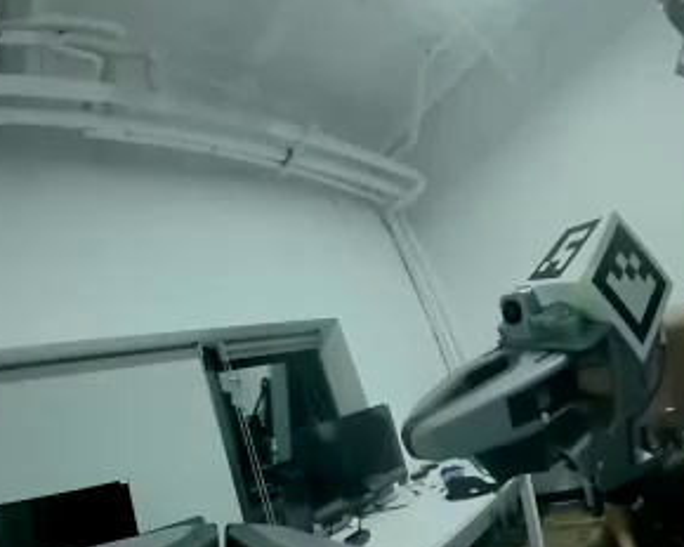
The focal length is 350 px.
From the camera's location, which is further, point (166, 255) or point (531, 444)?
point (166, 255)

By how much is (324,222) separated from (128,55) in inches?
65.83

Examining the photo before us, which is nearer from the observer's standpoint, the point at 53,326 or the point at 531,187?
the point at 53,326

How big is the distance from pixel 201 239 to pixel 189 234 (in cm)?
6.9

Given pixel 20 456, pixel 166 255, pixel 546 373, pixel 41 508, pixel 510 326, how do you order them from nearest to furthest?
1. pixel 546 373
2. pixel 510 326
3. pixel 41 508
4. pixel 20 456
5. pixel 166 255

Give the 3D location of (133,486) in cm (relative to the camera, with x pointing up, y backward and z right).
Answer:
(-82.1, -104.1, -77.3)

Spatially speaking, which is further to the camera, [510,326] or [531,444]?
[510,326]

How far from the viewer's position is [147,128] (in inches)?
63.77

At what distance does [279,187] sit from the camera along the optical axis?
259.7 centimetres

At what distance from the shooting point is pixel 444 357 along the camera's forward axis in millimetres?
2862

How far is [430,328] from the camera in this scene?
9.627 ft

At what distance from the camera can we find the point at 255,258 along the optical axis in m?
2.016

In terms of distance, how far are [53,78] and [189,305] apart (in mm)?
1222

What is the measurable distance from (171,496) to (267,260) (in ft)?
4.530

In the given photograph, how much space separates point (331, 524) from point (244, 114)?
210.6cm

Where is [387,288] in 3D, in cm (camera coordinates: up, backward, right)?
(-11.2, -280.3, 35.0)

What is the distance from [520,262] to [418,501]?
6.751 ft

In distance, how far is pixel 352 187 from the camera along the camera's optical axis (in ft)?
9.822

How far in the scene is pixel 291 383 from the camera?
202.3 cm

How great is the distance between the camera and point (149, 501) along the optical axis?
1.052 m

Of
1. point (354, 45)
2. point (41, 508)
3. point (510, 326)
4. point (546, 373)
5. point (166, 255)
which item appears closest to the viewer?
point (546, 373)

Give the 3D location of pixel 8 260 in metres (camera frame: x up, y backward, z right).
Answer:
(0.126, -1.049, -1.319)

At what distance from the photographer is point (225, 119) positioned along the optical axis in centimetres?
185.2
